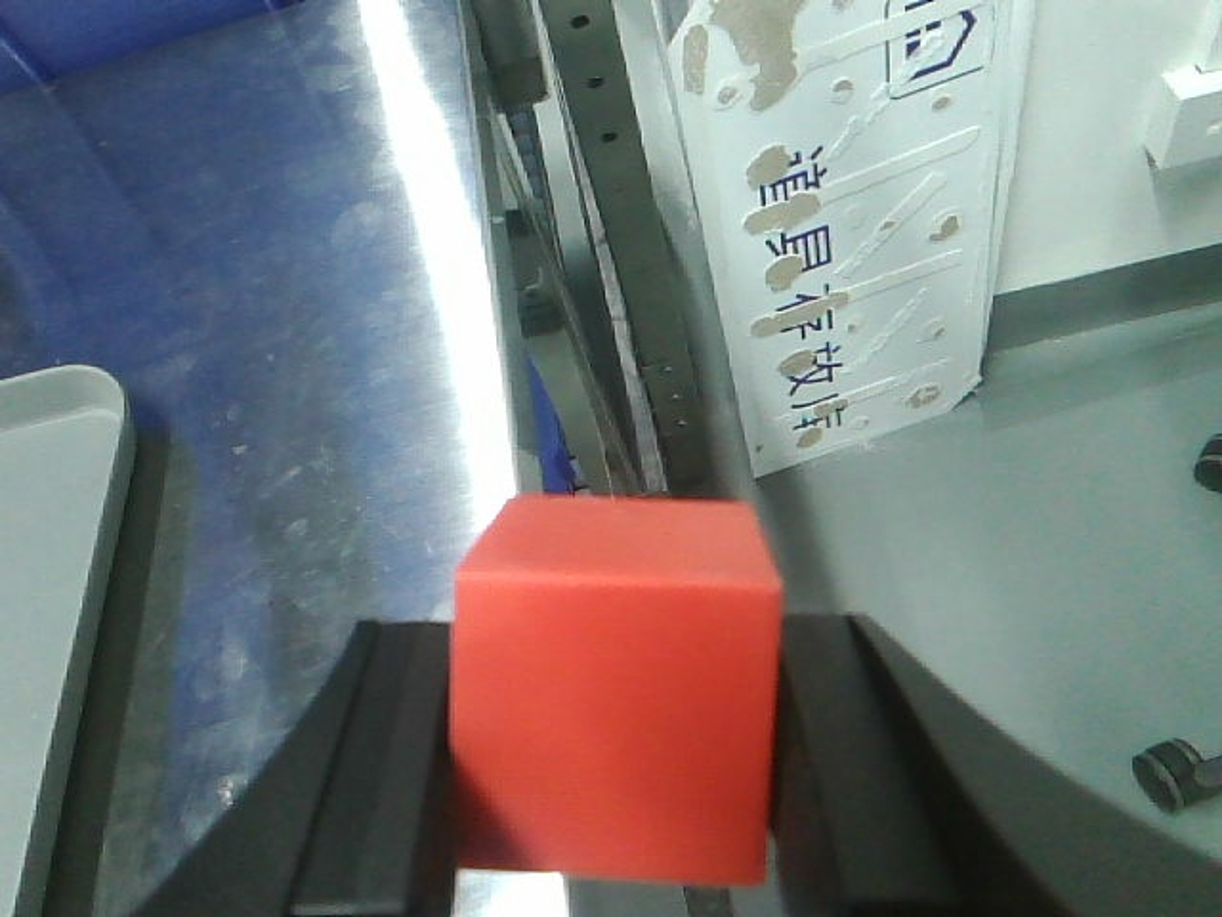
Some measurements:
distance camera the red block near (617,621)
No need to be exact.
about 9 cm
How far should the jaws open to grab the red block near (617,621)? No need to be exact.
about 3 cm
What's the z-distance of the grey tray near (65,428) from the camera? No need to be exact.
about 35 cm
